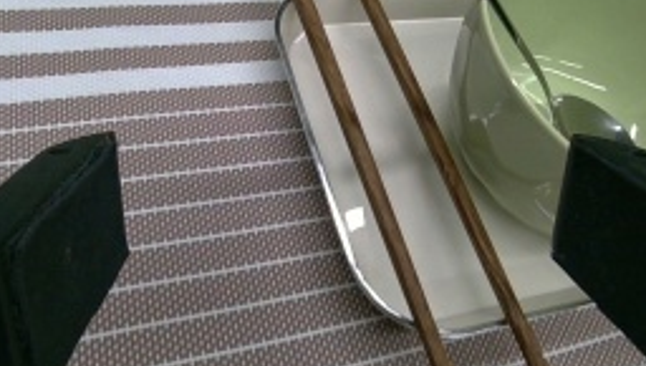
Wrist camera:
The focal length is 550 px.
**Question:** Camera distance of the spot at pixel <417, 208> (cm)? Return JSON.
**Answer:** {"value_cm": 20.5}

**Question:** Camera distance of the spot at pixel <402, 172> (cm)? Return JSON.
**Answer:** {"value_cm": 21.2}

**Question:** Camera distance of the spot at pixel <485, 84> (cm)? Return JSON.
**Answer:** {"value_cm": 16.7}

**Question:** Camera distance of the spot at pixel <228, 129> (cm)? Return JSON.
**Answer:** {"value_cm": 20.6}

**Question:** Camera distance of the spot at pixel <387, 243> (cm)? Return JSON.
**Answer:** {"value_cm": 17.7}

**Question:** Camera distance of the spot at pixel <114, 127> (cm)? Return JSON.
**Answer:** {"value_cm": 19.5}

